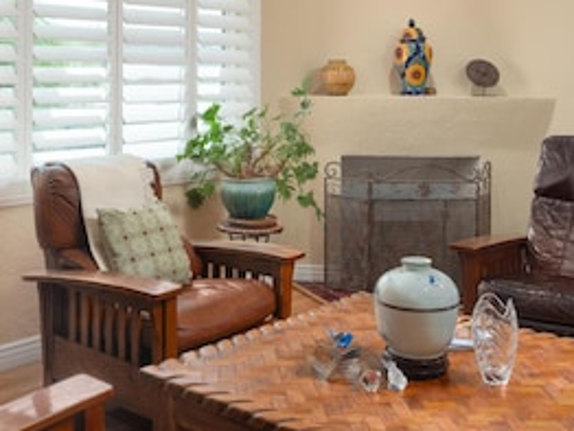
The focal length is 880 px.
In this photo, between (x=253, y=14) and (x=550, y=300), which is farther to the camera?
(x=253, y=14)

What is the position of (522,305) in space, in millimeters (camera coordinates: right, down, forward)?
(987, 377, 3770)

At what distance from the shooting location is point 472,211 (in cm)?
517

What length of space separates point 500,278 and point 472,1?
234cm

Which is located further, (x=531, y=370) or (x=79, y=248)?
(x=79, y=248)

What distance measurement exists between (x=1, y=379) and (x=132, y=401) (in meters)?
0.94

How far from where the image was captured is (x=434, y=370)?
2511 mm

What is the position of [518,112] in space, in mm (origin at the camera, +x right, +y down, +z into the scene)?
(1384, -621, 5376)

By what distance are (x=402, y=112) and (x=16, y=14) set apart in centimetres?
242

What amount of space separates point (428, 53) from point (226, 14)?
1363 mm

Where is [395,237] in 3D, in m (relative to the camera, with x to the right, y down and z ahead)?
(0.62, 0.13, 5.15)

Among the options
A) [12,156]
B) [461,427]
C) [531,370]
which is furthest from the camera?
[12,156]

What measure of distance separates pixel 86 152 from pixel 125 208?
0.66 meters

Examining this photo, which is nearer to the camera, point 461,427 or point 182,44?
point 461,427

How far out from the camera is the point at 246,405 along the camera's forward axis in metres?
2.27

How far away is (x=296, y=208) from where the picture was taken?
5.49 meters

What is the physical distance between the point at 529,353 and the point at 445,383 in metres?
0.41

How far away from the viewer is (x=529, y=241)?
434cm

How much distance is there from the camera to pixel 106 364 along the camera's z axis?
323cm

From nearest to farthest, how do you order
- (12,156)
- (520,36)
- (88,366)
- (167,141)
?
(88,366)
(12,156)
(167,141)
(520,36)

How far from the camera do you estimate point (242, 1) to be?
501cm

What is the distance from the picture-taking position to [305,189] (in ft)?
18.0

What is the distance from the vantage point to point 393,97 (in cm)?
538
